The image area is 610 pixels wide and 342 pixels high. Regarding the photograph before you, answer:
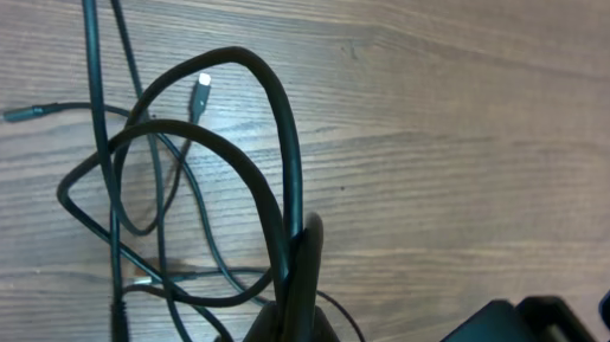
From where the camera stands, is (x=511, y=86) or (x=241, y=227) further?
(x=511, y=86)

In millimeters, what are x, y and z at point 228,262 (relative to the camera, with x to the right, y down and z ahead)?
(-67, 80, 333)

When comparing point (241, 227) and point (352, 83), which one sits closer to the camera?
point (241, 227)

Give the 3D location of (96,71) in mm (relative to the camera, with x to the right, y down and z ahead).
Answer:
(-161, -77, 296)

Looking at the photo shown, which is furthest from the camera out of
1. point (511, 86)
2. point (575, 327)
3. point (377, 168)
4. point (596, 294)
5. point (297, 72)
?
point (596, 294)

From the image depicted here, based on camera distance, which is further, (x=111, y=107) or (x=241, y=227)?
(x=241, y=227)

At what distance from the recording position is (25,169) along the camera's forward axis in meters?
0.282

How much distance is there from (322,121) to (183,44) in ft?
0.454

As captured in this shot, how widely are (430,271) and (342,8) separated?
0.280m

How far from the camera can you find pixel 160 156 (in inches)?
12.41

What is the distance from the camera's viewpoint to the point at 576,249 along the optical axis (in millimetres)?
481

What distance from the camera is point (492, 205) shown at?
0.434 m

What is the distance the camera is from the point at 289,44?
354mm

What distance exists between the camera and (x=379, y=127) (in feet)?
1.264

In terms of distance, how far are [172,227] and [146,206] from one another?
27mm

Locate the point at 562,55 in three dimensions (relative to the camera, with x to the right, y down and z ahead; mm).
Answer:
(310, -140, 472)

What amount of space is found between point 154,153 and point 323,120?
15.4 cm

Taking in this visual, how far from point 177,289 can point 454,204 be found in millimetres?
293

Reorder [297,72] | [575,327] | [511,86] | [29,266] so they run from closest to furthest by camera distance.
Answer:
[575,327] < [29,266] < [297,72] < [511,86]

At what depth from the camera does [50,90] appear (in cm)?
28.9

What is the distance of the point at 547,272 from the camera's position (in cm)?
46.3

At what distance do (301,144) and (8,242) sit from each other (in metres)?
0.243

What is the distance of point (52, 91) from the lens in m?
0.289
